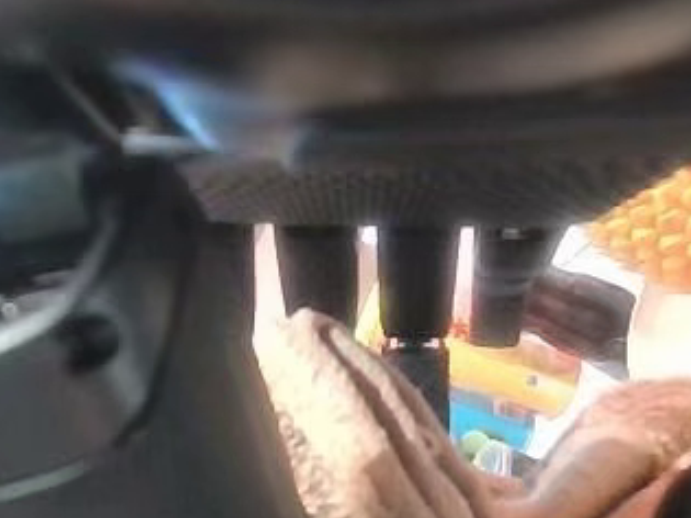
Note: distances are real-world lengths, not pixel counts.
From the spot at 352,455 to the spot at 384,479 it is 0.6cm.
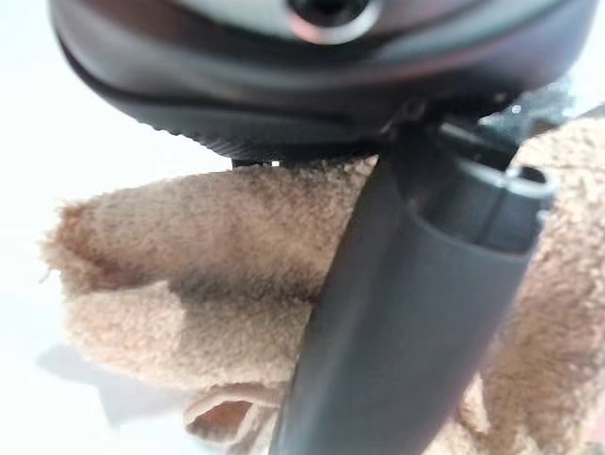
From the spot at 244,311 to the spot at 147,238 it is 3.1cm.
